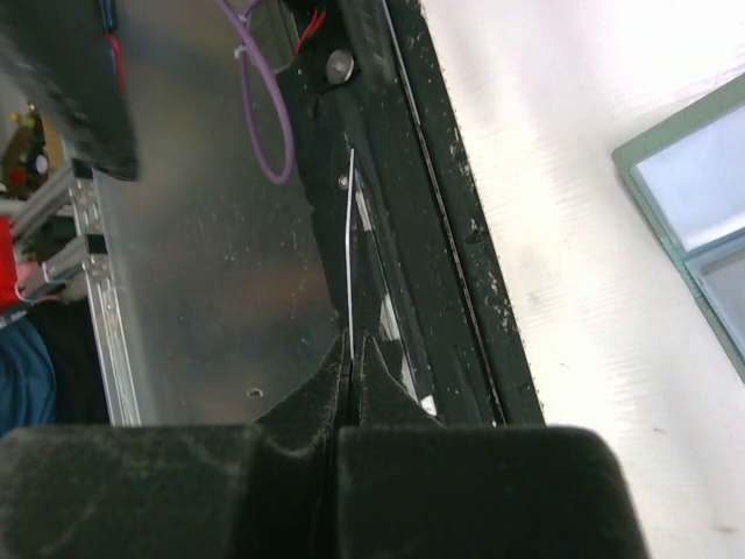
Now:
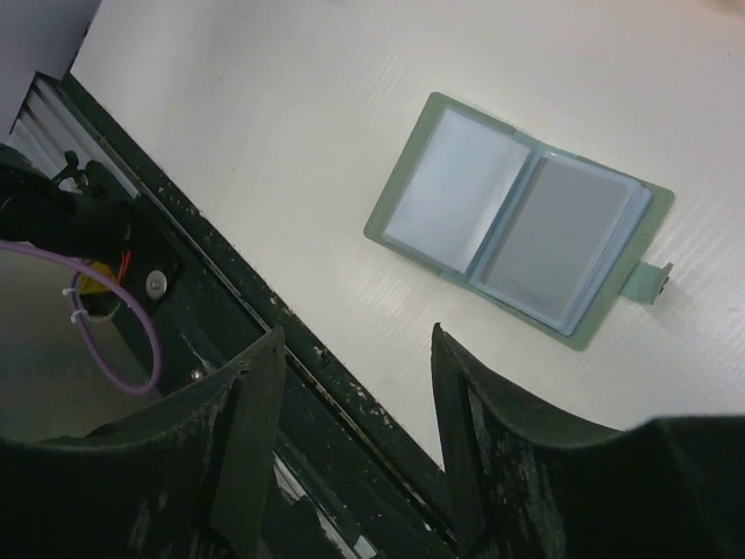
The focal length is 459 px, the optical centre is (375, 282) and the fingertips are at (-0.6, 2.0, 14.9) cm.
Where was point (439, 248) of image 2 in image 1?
[678, 213]
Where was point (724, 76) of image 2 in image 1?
out of view
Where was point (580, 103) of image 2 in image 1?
out of view
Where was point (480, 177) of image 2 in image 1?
out of view
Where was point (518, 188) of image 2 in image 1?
out of view
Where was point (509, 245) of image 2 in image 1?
out of view
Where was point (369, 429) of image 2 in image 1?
[483, 320]
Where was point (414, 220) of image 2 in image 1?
[673, 172]
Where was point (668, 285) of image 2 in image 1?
out of view
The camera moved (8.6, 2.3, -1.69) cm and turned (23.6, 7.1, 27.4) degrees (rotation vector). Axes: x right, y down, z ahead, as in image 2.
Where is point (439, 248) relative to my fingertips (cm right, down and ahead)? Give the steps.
In image 1: (678, 213)
Lens distortion: small
Corrected for the turn = (678, 213) rotated by (-23.6, -7.1, -27.4) degrees = (579, 287)
Disparity in x = 579 - 439 = 140 px
Pixels from centre = 579 - 375 = 204 px
Depth = (focal length * move right - pixels from centre * move ahead) / disparity = (459 * 8.6 - 204 * (-1.69)) / 140 = (3947.4 - (-344.76)) / 140 = 4292.16 / 140 = 30.7 cm
Right of the camera = (x - centre x) * depth / focal length = (439 - 375) * 30.7 / 459 = 4.3 cm
Down from the camera = (y - centre y) * depth / focal length = (248 - 282) * 30.7 / 459 = -2.3 cm
From the fingertips = (right, down, depth) - fingertips = (4.3, -2.3, 30.7) - (-0.6, 2.0, 14.9) = (4.9, -4.3, 15.8) cm
Would the fingertips close on that exact spot? no
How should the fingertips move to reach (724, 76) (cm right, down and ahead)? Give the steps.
In image 1: out of view, so can't triangulate
Estimated depth ~ 24.5 cm
Right of the camera ~ 18.9 cm
Down from the camera ~ -11.2 cm
From the fingertips = (right, down, depth) - fingertips = (18.9, -11.2, 24.5) - (-0.6, 2.0, 14.9) = (19.5, -13.2, 9.6) cm
Would the fingertips close on that exact spot? no
